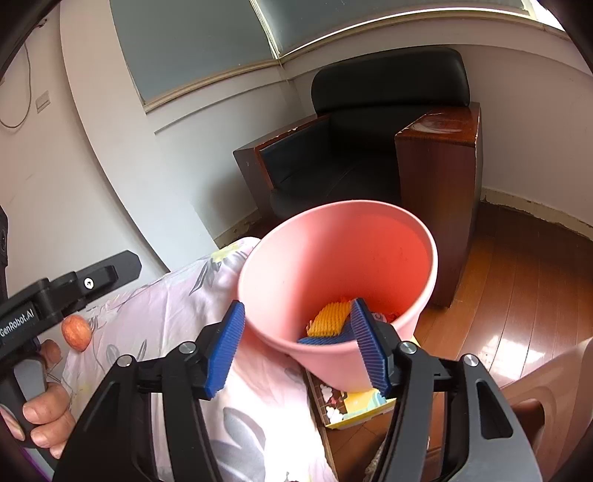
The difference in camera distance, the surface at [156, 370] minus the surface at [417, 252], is -18.3 cm.
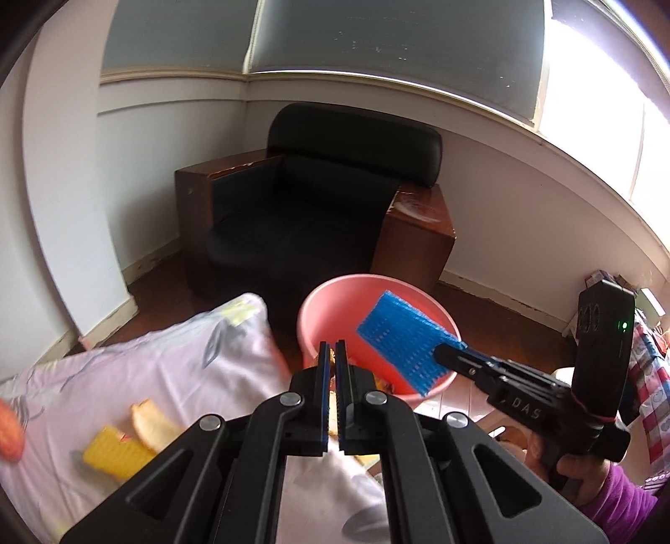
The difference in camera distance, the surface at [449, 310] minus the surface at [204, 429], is 115.7 cm.
